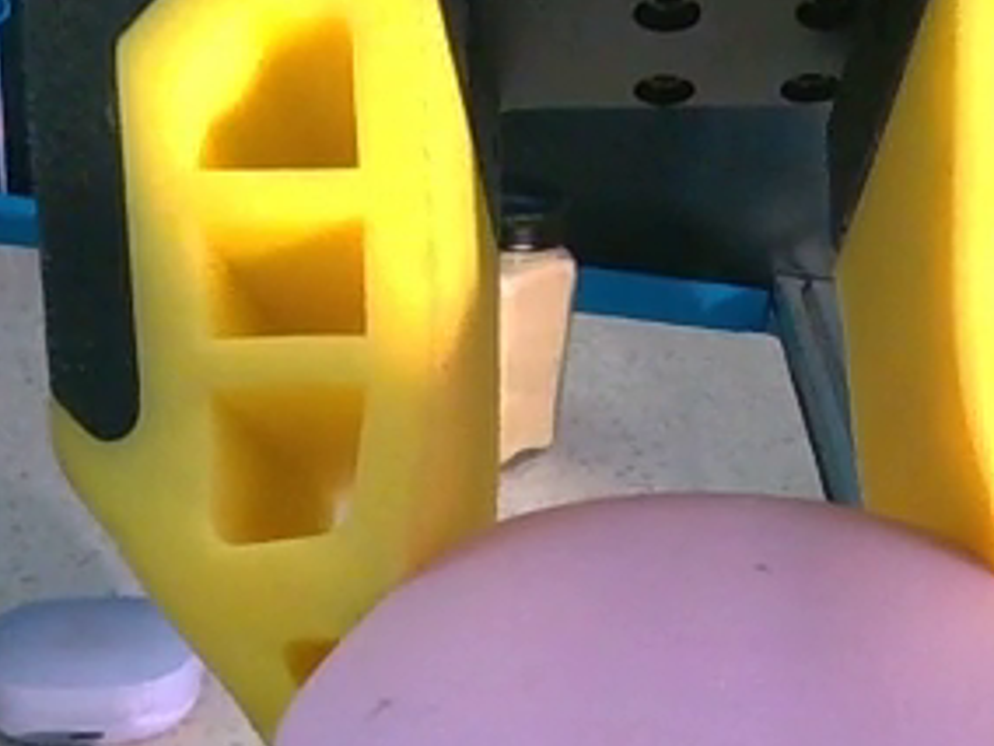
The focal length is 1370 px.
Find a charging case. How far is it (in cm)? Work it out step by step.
Pixel: (75, 670)
Edges: (89, 600), (89, 744)
Span in pixels = 744 − 600 = 144 px
Physical span ≈ 4.0 cm
Distance from the camera = focal length × physical span / span in pixels = 1370 × 4.0 / 144 = 38.1 cm
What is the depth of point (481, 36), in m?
0.133
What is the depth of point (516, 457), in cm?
53.5
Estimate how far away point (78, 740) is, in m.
0.368
